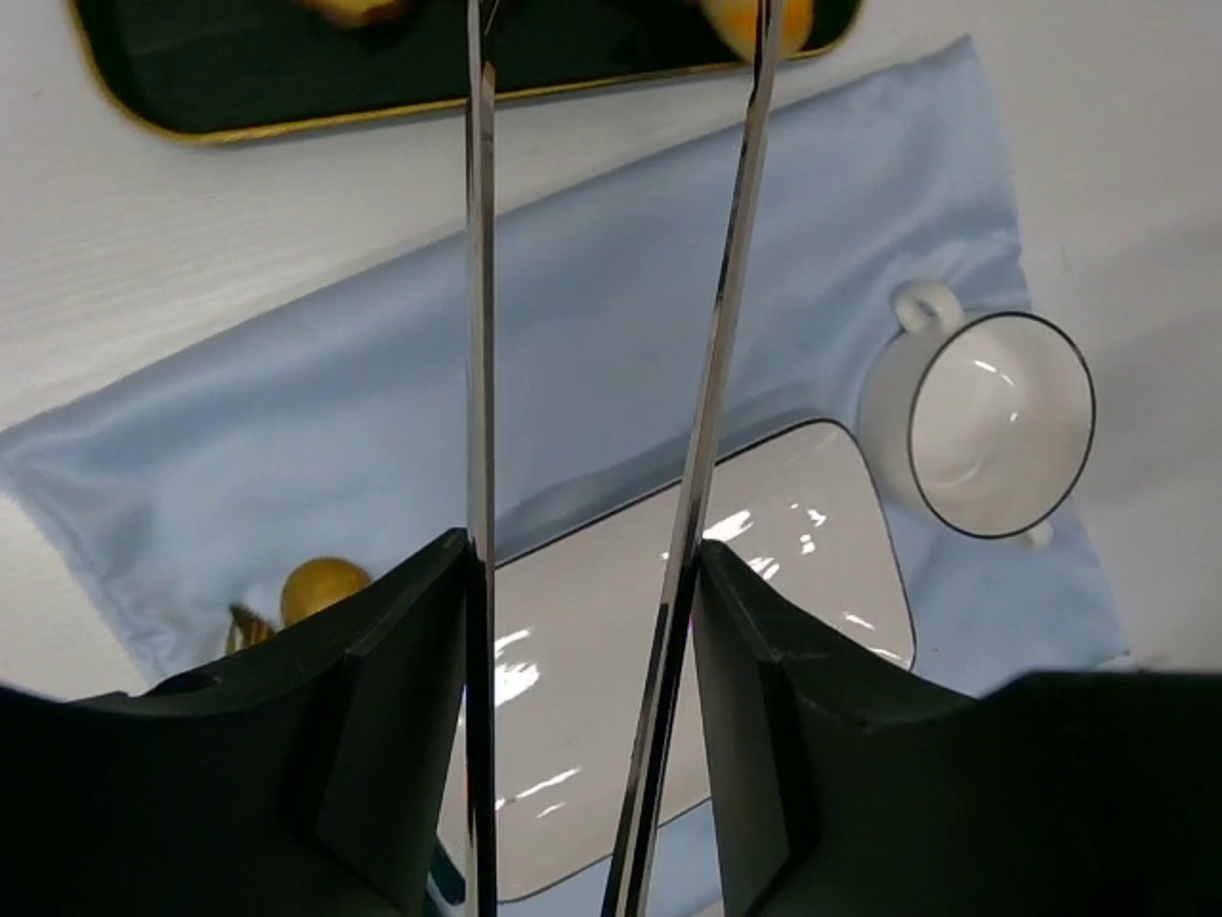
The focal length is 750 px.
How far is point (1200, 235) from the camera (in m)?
0.43
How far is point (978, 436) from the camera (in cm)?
39.0
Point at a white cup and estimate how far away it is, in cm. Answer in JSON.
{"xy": [978, 402], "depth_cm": 38.4}
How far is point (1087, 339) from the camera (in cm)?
41.8
